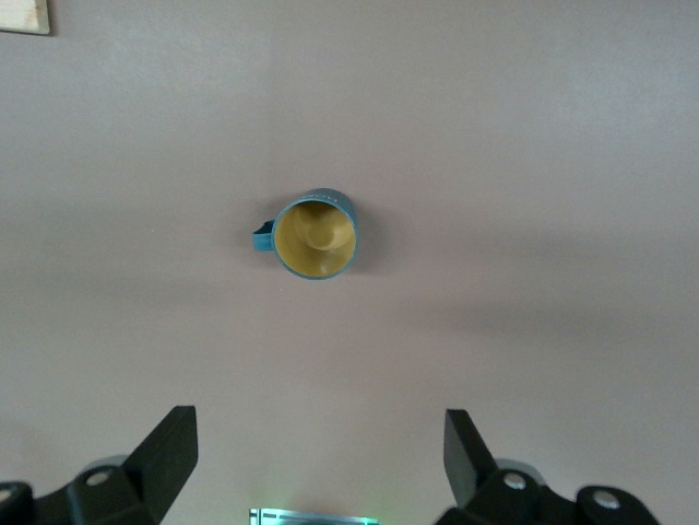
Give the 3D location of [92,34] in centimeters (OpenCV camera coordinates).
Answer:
(-27.6, -24.4, 44.5)

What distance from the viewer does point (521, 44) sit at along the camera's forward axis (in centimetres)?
43.3

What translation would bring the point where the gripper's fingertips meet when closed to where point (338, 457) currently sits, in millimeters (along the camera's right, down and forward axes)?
(-9, 215, 434)

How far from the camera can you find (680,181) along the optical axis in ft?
1.534

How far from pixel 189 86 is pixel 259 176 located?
120 mm

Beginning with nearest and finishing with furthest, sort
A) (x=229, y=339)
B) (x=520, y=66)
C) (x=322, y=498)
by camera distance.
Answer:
1. (x=520, y=66)
2. (x=229, y=339)
3. (x=322, y=498)

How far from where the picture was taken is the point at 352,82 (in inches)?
17.72

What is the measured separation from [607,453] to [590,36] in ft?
1.735

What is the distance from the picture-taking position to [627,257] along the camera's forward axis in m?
0.496

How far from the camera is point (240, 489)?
2.041 ft

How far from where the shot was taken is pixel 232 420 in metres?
0.586

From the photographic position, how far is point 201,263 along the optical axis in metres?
0.518

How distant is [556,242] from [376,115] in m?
0.255

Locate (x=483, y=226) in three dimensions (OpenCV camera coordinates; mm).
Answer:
(152, -43, 492)

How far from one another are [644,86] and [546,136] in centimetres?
10.8

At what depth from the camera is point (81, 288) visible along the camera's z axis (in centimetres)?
53.4

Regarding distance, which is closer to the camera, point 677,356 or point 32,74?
point 32,74

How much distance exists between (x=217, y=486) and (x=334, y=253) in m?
0.408

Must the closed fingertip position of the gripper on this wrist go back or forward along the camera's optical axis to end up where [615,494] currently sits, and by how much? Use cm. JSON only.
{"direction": "back", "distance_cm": 6.9}

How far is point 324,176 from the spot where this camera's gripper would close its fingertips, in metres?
0.356

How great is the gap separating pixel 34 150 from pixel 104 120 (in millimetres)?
94

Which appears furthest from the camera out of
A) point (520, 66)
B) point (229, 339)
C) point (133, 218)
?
point (229, 339)

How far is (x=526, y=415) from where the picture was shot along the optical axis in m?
0.566

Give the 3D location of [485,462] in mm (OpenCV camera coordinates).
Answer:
(36, 54, 114)

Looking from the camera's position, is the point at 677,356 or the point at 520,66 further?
the point at 677,356

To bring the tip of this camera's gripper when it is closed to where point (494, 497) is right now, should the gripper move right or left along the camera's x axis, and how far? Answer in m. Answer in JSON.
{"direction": "right", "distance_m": 0.044}
